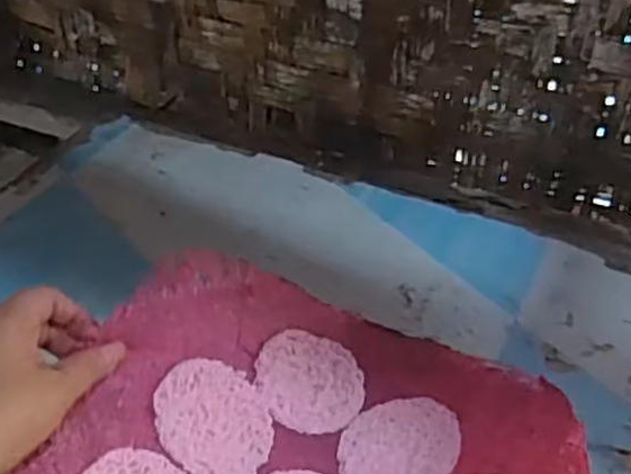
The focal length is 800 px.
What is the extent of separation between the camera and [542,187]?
3.072ft

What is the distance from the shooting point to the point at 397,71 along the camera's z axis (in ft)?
3.032

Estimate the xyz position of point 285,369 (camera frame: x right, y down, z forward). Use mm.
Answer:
(-20, 89, 533)

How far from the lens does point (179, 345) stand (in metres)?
0.486

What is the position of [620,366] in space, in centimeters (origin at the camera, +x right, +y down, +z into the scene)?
(23.3, 9.9, 59.5)

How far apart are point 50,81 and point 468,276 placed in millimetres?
773

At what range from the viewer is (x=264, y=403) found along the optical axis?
1.664ft

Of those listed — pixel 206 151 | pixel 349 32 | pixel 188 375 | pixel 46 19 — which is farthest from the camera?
pixel 46 19

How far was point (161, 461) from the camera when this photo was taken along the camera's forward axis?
1.438ft

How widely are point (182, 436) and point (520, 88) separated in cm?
58.5

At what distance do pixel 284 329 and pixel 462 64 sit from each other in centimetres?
45.3

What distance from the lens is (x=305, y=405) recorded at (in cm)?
51.9

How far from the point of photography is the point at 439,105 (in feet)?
3.050

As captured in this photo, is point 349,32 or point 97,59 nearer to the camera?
point 349,32

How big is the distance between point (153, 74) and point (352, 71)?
28.6cm

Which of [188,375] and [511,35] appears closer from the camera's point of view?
[188,375]

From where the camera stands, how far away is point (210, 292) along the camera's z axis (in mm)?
515

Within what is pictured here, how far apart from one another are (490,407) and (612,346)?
0.178 meters

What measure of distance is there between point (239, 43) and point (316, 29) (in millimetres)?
107

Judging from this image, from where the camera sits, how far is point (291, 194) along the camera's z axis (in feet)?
2.524

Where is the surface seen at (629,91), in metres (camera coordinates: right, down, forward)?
(0.327, -0.151, 0.827)

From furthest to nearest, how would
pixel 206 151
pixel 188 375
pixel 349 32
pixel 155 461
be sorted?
pixel 349 32
pixel 206 151
pixel 188 375
pixel 155 461

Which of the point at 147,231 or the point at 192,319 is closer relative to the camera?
the point at 192,319
